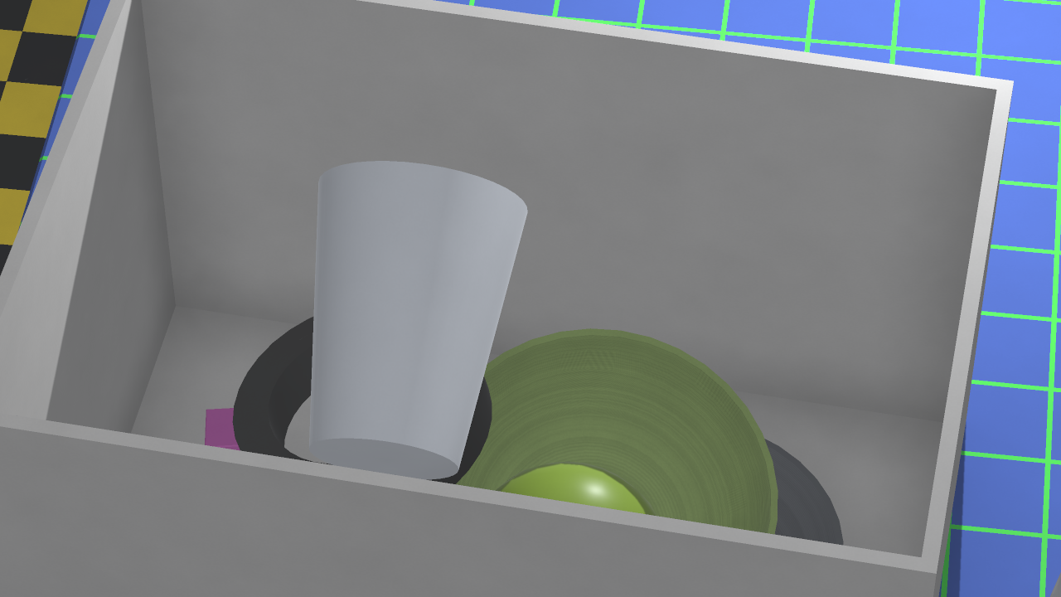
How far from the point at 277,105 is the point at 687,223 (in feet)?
0.616

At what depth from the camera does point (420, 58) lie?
1.544 metres

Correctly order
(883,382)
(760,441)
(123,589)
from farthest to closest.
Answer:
(883,382)
(760,441)
(123,589)

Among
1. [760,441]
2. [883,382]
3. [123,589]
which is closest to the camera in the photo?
[123,589]

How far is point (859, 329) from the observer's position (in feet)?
5.306

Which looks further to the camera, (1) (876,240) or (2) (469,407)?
(1) (876,240)

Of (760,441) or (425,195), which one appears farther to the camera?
(760,441)

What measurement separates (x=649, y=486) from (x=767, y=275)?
0.110 meters

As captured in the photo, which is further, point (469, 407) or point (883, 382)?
point (883, 382)

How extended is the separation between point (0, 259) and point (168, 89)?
1.070m

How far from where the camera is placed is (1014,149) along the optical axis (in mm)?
1772

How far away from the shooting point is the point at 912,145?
5.000 feet

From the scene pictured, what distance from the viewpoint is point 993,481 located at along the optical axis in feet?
5.362

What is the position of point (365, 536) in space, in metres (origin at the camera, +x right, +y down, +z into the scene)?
(-0.063, 0.091, 1.377)

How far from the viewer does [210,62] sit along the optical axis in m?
1.572

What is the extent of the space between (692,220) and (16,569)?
0.344 m

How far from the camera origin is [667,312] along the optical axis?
1.634 m

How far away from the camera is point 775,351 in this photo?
5.379 ft

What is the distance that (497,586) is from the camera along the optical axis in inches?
54.50

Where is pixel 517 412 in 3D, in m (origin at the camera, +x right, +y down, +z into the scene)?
(-0.006, 0.050, 1.568)

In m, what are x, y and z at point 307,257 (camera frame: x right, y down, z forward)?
(-0.102, -0.019, 1.656)

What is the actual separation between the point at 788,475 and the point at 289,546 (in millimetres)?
298

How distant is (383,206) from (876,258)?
0.254m
